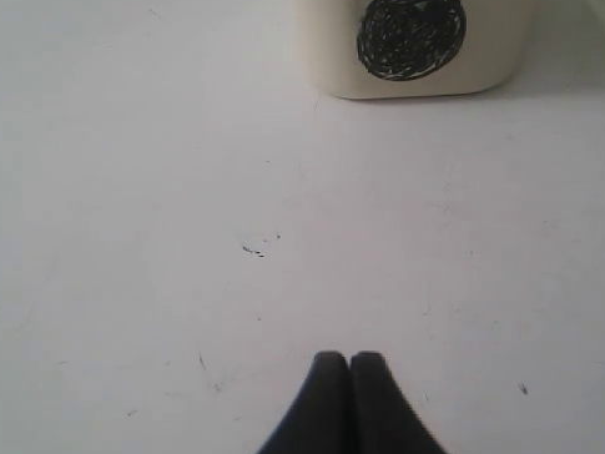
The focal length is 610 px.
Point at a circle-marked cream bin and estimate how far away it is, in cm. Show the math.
Location: (418, 30)
Opposite edges: (298, 29), (528, 29)
Size in pixels = 528 − 298 = 230 px
True size ≈ 15.1 cm
Distance = focal length × true size / size in pixels = 610 × 15.1 / 230 = 40.0 cm
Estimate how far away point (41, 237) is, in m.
0.338
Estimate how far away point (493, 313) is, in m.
0.287
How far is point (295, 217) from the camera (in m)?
0.342
